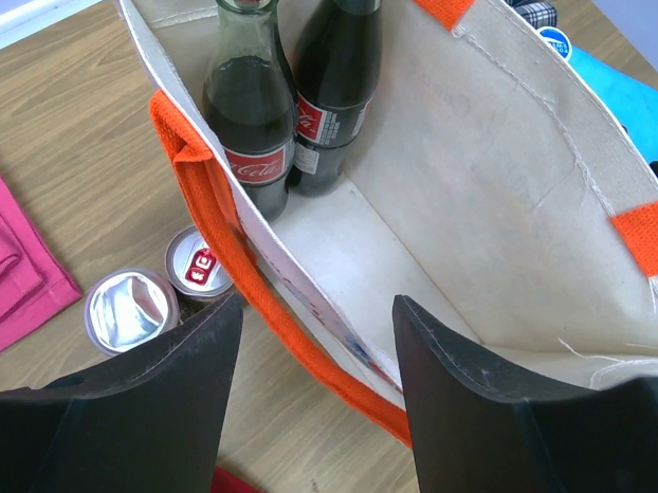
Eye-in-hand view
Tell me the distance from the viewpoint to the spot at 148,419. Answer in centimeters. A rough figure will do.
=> The range from the camera to the spot at 148,419 is 8 centimeters.
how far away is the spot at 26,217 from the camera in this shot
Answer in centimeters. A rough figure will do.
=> The camera is separated from the spot at 26,217 by 38 centimeters.
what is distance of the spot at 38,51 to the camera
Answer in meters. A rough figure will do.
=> From where the picture was taken, the spot at 38,51 is about 0.44 meters away.
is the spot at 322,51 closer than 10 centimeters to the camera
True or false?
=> False
